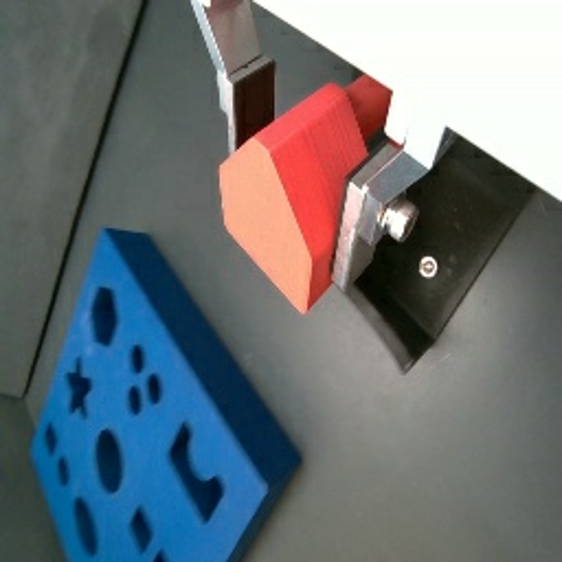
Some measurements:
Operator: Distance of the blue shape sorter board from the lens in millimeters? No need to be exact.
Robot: 276
